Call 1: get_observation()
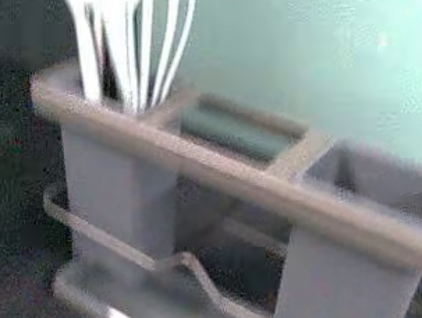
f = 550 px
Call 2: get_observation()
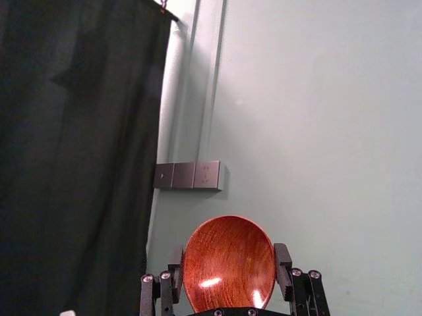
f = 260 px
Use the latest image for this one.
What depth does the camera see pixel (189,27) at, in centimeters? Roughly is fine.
107cm
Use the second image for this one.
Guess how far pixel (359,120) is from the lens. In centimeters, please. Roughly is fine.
66cm
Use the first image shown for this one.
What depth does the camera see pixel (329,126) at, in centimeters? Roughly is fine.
86cm
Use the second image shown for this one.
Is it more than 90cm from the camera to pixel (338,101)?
nope
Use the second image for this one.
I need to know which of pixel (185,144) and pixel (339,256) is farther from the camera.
pixel (185,144)
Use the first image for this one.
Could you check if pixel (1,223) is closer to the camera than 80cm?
yep
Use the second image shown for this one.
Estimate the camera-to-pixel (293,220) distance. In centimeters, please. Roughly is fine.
68cm
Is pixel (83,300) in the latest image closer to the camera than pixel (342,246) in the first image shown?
nope
